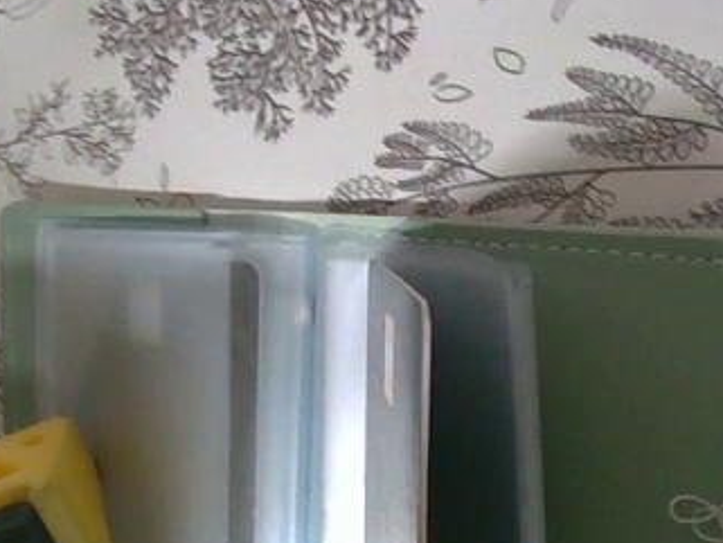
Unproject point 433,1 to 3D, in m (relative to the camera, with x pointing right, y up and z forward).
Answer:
(0.011, 0.041, 0.136)

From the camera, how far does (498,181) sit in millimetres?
130

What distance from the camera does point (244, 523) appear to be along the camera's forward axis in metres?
0.154

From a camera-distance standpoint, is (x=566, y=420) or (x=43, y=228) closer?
(x=566, y=420)

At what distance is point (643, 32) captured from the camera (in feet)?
0.382

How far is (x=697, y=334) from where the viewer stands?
0.109m

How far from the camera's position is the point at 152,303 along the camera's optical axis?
0.548 ft

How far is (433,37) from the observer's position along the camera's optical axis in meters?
0.136

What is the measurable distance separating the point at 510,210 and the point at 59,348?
0.348 feet

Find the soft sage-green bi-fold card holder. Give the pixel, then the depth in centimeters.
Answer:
(652, 393), 11.2 centimeters

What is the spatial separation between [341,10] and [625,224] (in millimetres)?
61

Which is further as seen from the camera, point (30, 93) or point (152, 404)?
point (30, 93)

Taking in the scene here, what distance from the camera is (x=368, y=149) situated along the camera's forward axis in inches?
5.67

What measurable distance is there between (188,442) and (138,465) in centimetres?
1.5

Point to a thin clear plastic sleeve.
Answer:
(395, 438)

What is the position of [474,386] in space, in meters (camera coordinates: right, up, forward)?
(0.015, -0.015, 0.115)

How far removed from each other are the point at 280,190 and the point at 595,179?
2.28 inches

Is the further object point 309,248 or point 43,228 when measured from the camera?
point 43,228

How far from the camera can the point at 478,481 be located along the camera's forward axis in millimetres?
114
